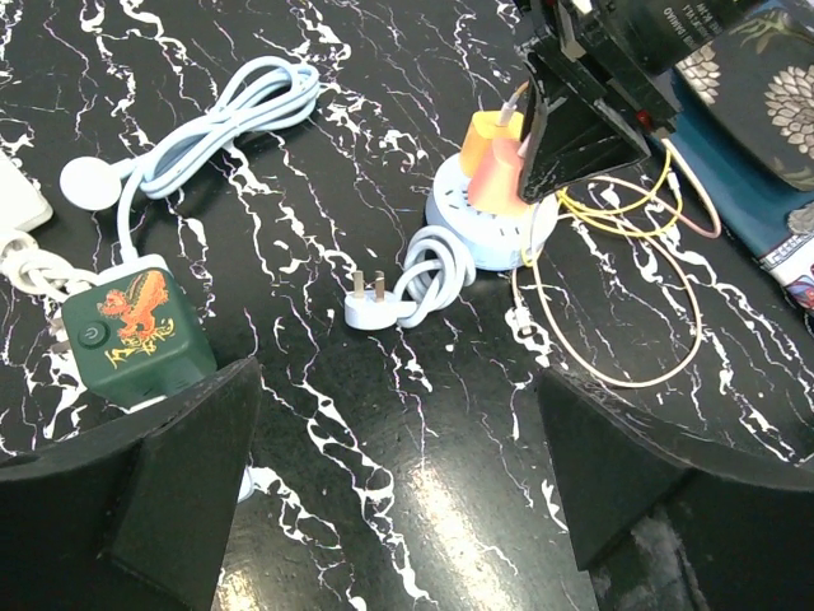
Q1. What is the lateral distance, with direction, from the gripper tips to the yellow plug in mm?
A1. 55mm right.

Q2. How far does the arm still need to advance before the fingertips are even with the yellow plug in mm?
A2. Roughly 248mm.

